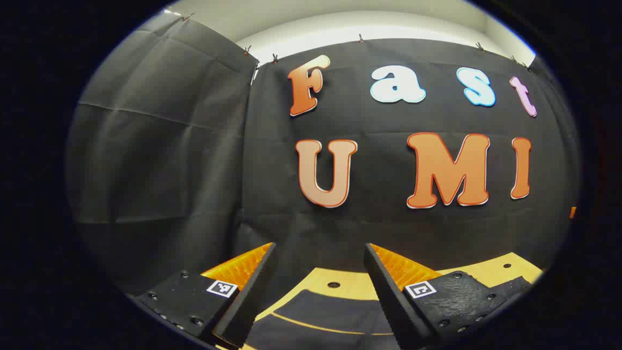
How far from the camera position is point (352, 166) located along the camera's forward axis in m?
0.586

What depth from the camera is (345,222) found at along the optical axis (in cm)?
60.8

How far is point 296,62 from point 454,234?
3.585 ft

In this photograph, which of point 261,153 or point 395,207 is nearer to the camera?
point 395,207

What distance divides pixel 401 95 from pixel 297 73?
1.546ft

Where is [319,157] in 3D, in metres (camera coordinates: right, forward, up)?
(0.032, 0.644, 0.074)

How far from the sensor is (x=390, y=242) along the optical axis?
0.533 meters

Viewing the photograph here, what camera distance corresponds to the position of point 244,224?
2.581ft

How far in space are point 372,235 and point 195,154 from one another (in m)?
0.778

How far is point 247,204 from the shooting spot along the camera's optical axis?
79.0 centimetres

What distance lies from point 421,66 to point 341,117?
434mm

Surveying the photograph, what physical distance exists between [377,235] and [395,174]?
0.853 ft

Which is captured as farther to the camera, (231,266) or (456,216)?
(456,216)

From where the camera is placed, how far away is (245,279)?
80 mm

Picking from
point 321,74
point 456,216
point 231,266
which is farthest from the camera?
point 321,74

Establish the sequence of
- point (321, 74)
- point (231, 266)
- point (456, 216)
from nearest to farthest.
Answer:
point (231, 266)
point (456, 216)
point (321, 74)

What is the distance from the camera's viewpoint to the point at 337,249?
0.624m

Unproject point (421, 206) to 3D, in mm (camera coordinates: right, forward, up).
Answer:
(362, 479, -122)

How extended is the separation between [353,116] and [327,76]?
243 millimetres

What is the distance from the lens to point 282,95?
0.719 m

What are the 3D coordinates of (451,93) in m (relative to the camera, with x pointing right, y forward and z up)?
(0.516, 0.412, 0.347)

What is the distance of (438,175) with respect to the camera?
0.453 meters

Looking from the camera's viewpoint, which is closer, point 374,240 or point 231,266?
point 231,266
